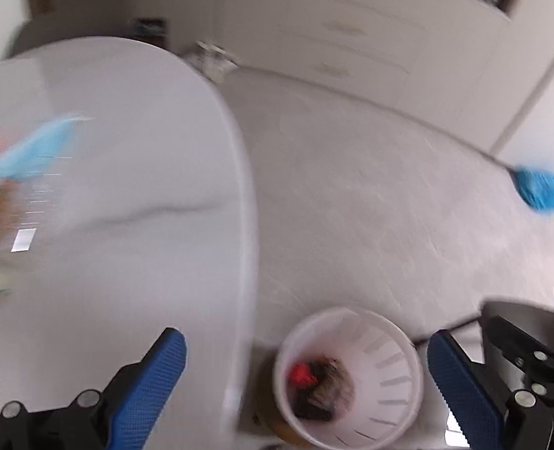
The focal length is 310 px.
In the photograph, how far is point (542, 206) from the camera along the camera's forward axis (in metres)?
1.54

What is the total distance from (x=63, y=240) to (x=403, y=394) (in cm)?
56.9

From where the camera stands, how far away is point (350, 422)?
1.767ft

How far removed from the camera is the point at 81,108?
410 mm

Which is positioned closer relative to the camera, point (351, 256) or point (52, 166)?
point (52, 166)

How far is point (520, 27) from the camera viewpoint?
1.01 m

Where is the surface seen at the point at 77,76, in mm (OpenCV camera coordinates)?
(-396, -298, 471)

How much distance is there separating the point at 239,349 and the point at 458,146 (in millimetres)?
2055

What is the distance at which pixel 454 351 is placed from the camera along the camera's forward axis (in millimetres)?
82

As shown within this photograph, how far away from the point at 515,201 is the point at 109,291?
2148mm

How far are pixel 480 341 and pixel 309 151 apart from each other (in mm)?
1170

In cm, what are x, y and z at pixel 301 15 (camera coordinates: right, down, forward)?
(10.6, -119.2, 148.4)

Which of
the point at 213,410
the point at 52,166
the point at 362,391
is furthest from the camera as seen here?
the point at 362,391

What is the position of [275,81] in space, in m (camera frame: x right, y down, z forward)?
(-0.023, -0.908, 1.838)

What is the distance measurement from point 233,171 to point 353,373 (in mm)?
516

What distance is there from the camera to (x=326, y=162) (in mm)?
1467

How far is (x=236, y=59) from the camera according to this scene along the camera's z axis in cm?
183.3

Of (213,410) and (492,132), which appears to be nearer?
(213,410)

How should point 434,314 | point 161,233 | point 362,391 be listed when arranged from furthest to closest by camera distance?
point 434,314
point 362,391
point 161,233

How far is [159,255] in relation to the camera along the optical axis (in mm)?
289

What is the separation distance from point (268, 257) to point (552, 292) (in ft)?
5.18

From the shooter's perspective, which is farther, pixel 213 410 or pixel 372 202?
pixel 372 202

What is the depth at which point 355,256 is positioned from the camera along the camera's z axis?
1.19 meters
